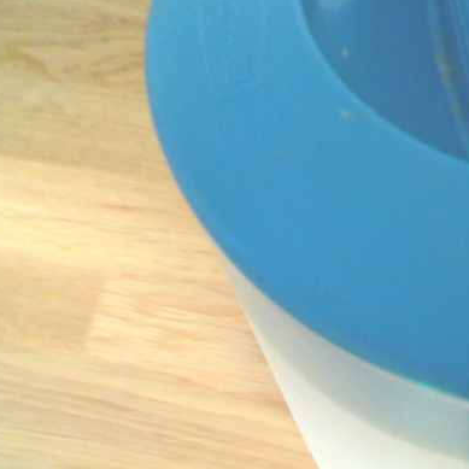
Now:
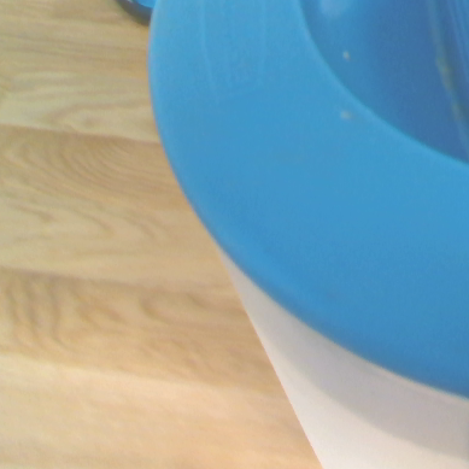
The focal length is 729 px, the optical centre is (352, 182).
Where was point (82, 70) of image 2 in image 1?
out of view
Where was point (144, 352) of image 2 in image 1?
out of view
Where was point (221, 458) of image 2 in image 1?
out of view
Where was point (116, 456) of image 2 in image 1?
out of view
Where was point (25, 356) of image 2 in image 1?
out of view
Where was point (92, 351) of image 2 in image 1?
out of view
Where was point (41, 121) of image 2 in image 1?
out of view
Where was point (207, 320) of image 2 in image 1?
out of view
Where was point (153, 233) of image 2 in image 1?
out of view
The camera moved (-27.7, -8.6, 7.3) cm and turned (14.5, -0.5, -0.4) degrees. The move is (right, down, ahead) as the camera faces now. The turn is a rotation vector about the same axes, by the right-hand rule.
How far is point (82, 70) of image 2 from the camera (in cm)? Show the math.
In image 1: out of view, so can't triangulate
Depth by eye ~ 54.9 cm
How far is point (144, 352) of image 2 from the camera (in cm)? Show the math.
In image 1: out of view, so can't triangulate
Depth by eye ~ 41.9 cm
